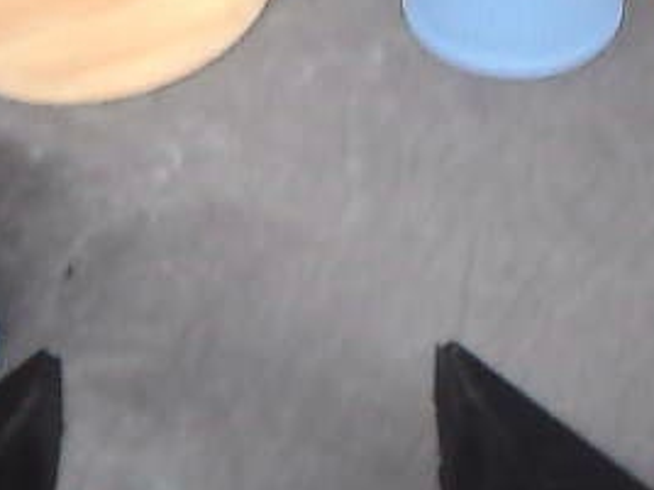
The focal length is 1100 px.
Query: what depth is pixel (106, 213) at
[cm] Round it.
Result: I'd say 38 centimetres.
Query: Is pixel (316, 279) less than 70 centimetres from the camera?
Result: Yes
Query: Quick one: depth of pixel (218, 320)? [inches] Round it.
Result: 14 inches from the camera.
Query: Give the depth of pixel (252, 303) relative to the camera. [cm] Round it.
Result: That's 36 centimetres.
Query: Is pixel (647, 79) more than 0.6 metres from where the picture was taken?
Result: No
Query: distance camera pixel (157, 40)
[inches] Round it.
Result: Close to 16 inches.
